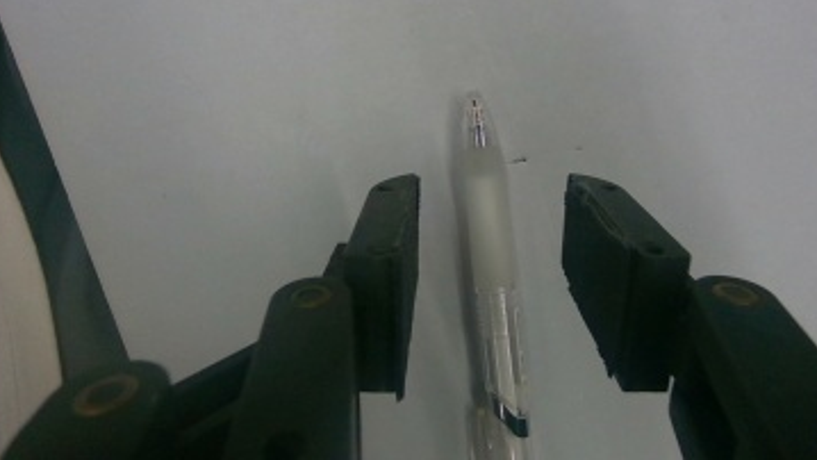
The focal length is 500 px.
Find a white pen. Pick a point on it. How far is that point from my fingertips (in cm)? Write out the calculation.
Where the fingertips would meet: at (486, 214), depth: about 11.2 cm
White pen: at (492, 269), depth: about 14.8 cm
Forward = object depth - fingertip depth = 14.8 - 11.2 = 3.6 cm
Right of the fingertips: about 0.5 cm
Down from the fingertips: about 1.9 cm
Straight-line distance = sqrt(forward^2 + right^2 + down^2) = sqrt(3.6^2 + 0.5^2 + 1.9^2) = 4.1 cm
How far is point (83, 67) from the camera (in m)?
0.134
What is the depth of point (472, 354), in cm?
15.1
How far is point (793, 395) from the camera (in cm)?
5.2
